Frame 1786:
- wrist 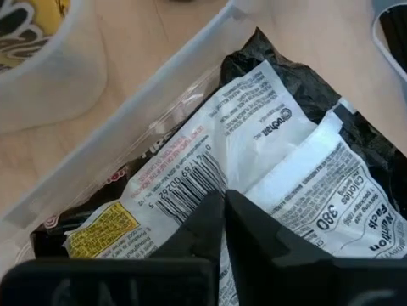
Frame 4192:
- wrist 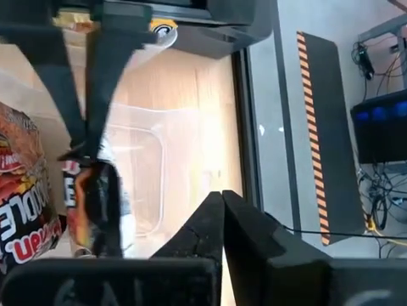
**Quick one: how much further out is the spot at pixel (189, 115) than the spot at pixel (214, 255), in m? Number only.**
0.291

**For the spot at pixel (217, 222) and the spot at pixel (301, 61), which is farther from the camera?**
spot at pixel (301, 61)

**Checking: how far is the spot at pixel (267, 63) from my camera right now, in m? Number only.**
1.704

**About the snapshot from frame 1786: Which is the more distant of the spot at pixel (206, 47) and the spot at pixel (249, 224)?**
spot at pixel (206, 47)

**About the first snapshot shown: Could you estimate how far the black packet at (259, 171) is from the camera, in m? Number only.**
0.119

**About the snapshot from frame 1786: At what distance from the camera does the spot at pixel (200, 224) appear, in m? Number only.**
0.074

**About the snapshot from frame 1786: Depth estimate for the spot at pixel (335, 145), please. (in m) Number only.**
0.124

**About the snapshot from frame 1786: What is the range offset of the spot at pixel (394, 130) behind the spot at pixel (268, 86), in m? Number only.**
0.023

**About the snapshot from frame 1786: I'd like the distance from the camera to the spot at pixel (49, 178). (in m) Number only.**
0.117

